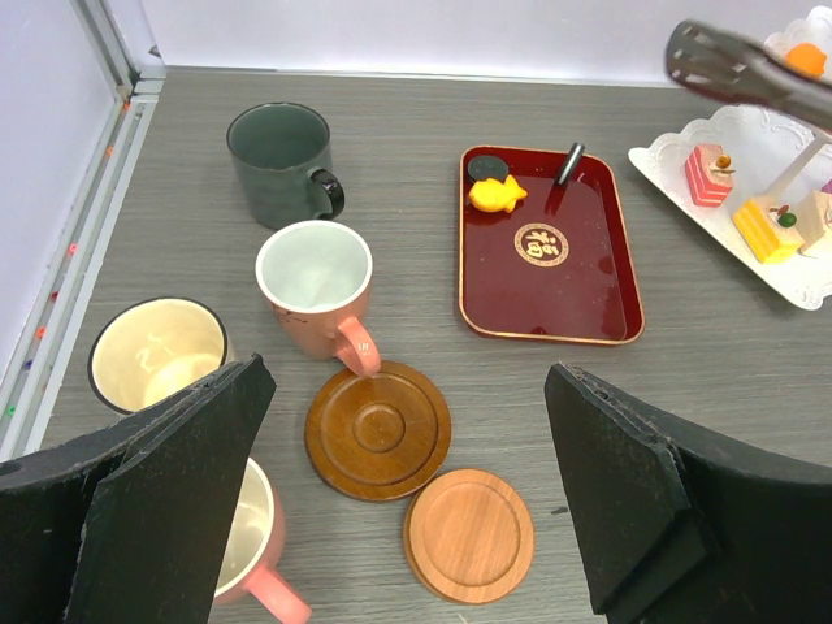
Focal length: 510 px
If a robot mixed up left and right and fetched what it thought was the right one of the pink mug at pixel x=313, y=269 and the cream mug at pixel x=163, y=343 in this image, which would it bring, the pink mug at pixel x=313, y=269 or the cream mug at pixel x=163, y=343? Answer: The cream mug.
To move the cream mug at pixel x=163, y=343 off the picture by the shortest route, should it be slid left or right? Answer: Left.
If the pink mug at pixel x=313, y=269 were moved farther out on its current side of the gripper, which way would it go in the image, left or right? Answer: Left.
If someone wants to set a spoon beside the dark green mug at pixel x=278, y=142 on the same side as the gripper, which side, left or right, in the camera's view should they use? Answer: Right.
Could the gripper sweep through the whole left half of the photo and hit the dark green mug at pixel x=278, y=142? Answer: Yes.
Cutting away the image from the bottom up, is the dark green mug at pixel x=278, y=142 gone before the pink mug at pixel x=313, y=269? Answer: No.
